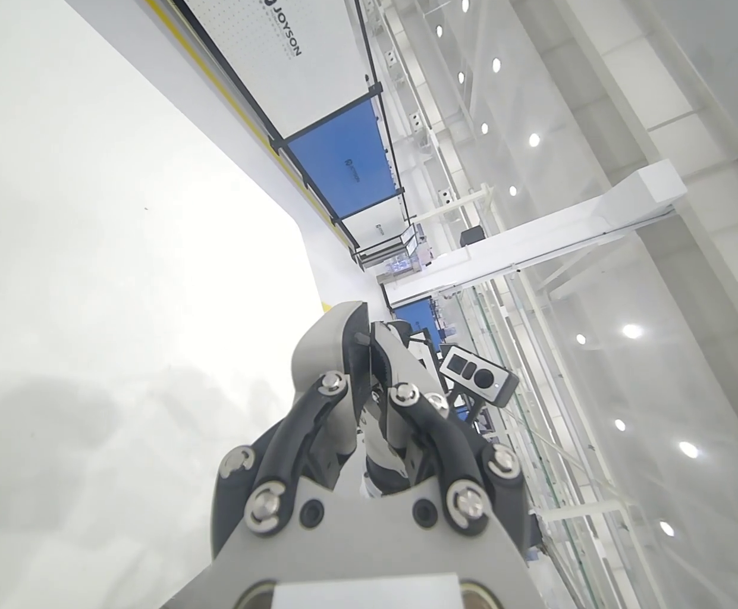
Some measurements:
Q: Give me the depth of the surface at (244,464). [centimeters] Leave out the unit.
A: 7
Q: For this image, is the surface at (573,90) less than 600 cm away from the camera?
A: Yes.
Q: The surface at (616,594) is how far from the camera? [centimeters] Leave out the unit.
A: 359
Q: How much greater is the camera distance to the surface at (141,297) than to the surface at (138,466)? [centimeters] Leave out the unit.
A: 5
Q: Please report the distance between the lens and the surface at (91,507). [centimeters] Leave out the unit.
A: 17
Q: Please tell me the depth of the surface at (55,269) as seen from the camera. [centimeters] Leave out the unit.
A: 20
